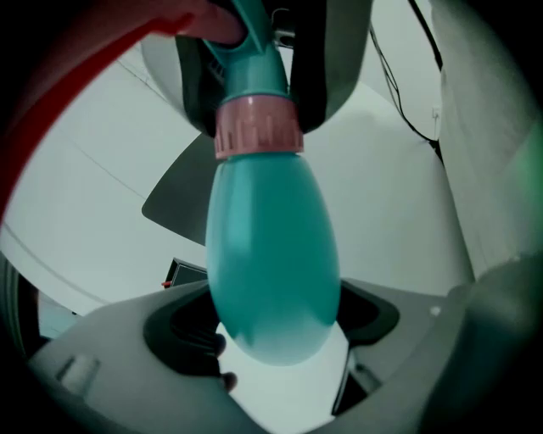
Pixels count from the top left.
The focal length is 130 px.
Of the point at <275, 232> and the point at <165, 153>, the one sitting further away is the point at <165, 153>.
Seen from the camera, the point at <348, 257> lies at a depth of 173mm.
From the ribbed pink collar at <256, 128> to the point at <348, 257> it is 200mm.
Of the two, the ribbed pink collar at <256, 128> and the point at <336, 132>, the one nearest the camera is the ribbed pink collar at <256, 128>.
